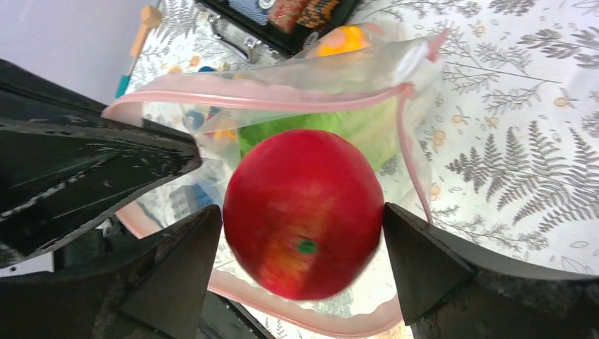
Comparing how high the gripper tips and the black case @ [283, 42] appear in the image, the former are lower.
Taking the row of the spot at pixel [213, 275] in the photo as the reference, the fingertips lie above it.
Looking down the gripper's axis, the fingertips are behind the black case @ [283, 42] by 306 mm.
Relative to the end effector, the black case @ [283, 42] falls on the left.
